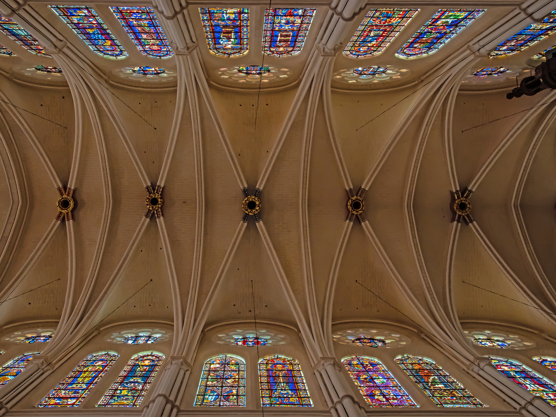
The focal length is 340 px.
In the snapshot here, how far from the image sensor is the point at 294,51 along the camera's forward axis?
443 inches

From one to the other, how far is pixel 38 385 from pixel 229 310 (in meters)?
6.69

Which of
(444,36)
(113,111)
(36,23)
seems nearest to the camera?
(36,23)

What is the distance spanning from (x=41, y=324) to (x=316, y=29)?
14.7 metres

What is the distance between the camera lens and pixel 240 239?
46.2ft

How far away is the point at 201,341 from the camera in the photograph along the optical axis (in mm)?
12597

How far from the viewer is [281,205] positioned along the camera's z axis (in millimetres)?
14447

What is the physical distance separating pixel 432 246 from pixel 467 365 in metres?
5.19

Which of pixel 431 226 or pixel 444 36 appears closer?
pixel 444 36

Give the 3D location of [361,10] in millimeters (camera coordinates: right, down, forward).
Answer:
(1869, -4424, 7747)

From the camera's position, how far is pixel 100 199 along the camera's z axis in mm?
13957

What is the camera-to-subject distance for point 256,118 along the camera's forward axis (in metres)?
13.8

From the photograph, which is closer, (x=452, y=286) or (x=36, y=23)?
(x=36, y=23)

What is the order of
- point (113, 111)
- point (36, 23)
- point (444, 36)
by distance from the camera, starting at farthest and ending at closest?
1. point (113, 111)
2. point (444, 36)
3. point (36, 23)

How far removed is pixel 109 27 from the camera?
9.52 m

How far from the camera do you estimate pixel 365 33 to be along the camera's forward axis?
10296mm

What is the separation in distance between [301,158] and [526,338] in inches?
426

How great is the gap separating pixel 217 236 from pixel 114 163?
510 cm

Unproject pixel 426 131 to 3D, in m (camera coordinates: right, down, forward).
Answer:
(5.65, -2.93, 13.26)

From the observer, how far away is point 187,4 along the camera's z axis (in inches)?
312

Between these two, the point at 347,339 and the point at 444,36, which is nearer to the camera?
the point at 444,36

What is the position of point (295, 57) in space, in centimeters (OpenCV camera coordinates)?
(57, -501, 1146)

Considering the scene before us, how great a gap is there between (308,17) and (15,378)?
12.6m
